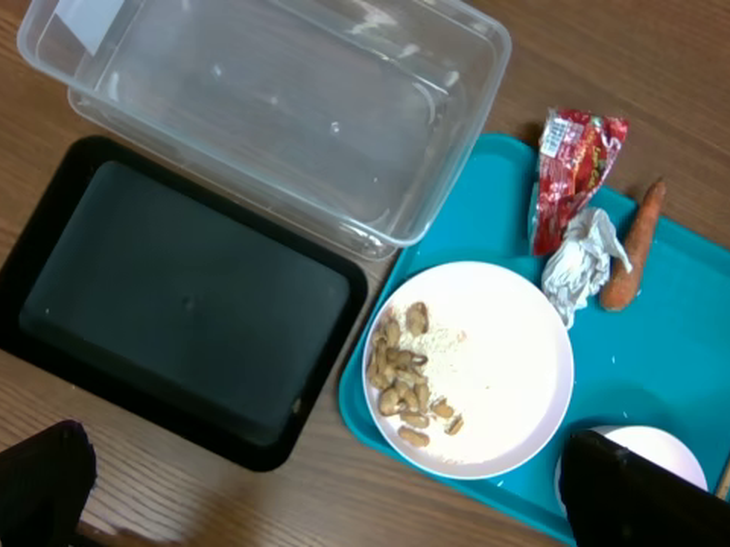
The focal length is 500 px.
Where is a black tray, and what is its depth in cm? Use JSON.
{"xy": [169, 289], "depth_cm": 43.0}
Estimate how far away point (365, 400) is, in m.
0.433
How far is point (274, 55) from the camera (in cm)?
44.7
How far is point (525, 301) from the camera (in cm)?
43.4
